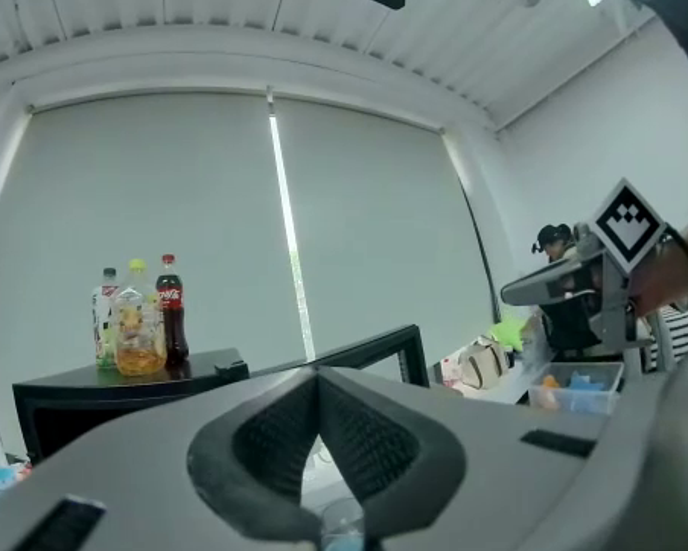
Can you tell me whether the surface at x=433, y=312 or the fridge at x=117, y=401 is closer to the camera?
the fridge at x=117, y=401
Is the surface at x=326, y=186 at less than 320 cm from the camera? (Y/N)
Y
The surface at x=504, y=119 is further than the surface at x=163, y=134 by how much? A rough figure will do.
126 cm
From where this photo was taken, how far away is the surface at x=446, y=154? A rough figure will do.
201 cm
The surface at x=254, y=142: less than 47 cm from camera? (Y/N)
N
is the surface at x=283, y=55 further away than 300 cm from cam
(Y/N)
N
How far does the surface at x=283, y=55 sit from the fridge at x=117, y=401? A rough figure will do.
189 cm
